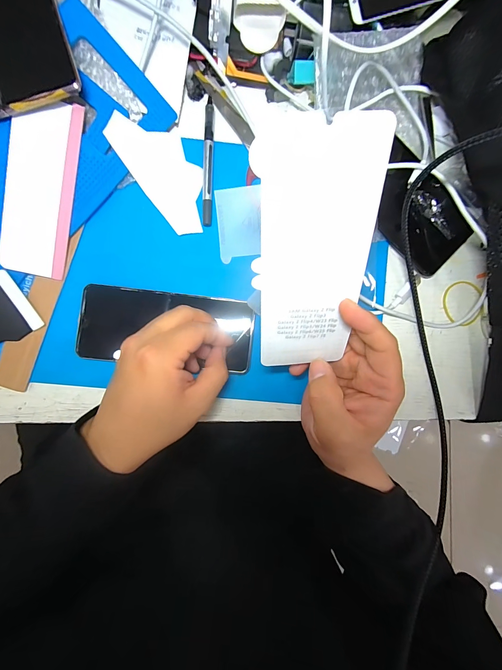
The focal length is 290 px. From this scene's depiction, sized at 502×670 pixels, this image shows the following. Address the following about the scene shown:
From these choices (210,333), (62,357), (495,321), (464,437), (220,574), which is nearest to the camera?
(210,333)

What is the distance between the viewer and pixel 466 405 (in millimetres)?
297

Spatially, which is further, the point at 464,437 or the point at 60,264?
the point at 464,437

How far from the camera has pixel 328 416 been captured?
20.1cm

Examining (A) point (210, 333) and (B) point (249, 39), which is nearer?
(A) point (210, 333)

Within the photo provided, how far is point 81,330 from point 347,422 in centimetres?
24.9

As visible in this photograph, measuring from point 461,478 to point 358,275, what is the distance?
4.353ft

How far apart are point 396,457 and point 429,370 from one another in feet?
3.20

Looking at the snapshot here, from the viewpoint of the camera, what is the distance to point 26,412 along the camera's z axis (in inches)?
11.12

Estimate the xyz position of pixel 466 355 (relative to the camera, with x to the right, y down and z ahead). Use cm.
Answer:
(22.1, 2.1, 29.8)

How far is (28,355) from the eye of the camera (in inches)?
10.87

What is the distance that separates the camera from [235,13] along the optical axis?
266mm

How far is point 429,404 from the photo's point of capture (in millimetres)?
294

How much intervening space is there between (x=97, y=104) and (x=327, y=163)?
9.45 inches

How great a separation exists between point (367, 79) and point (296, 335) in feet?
0.85

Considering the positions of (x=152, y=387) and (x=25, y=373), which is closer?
(x=152, y=387)

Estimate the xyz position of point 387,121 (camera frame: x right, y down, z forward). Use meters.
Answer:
(0.065, -0.102, 0.138)

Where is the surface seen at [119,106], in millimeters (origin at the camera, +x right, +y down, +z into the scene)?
(-121, -209, 267)

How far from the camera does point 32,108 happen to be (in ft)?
0.77

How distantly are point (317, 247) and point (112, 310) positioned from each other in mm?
220

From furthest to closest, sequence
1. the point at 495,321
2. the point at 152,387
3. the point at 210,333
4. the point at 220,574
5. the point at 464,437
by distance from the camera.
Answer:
the point at 464,437 → the point at 220,574 → the point at 495,321 → the point at 210,333 → the point at 152,387

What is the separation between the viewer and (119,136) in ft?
0.87

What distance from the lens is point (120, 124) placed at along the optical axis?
26.6cm
